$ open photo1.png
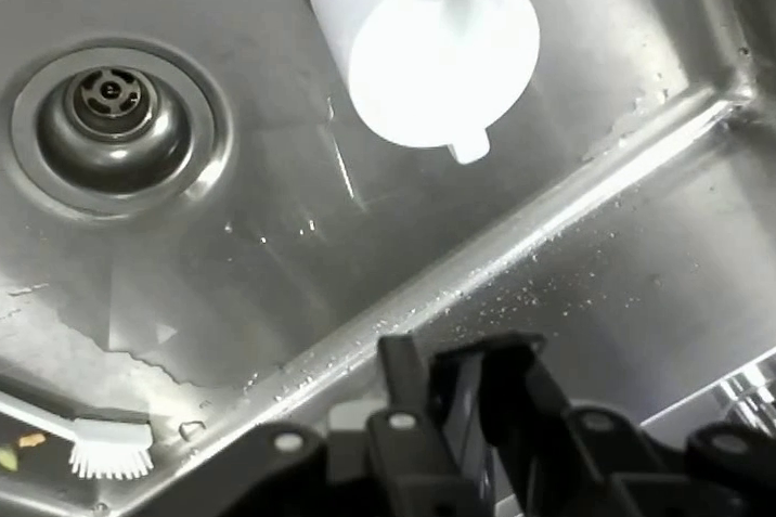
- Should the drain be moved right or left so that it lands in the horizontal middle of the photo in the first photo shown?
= right
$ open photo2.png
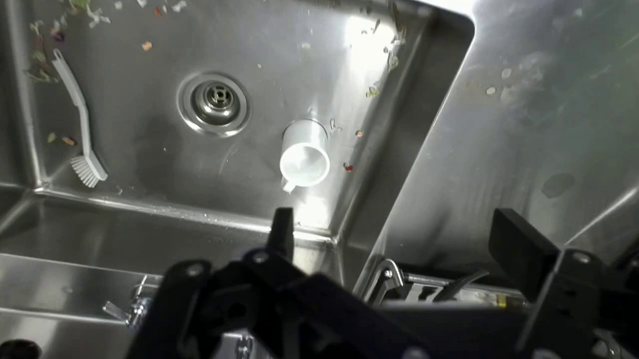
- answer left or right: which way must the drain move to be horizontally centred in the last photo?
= right
